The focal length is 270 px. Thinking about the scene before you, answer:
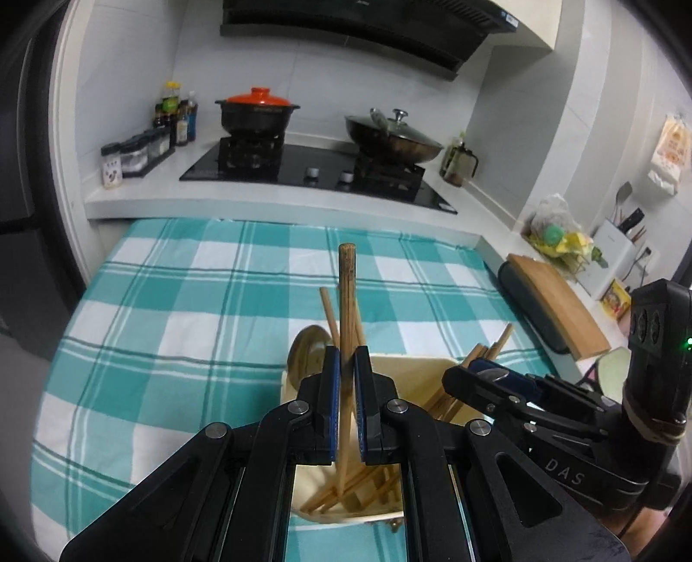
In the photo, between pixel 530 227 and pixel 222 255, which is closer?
pixel 222 255

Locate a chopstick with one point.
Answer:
[347,303]

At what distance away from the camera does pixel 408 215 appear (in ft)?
1.978

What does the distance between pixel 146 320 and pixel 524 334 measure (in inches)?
26.69

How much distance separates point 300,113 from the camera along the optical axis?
33.44 inches

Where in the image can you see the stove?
(320, 169)

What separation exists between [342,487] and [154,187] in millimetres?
644

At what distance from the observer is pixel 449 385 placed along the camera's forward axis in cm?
13.8

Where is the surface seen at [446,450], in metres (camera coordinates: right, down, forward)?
(0.030, 0.048, 0.063)

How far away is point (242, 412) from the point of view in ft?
0.829

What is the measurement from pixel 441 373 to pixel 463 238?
519 millimetres

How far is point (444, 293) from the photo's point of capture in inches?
19.52

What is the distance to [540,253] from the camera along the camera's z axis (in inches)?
27.20

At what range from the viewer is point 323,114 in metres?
0.867

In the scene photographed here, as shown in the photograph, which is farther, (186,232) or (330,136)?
(330,136)

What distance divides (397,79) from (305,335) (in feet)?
3.475

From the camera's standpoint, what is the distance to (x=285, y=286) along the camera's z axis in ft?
1.352

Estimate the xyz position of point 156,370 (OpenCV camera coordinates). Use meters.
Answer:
(-0.225, 0.102, 0.252)

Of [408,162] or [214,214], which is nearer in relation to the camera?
[214,214]
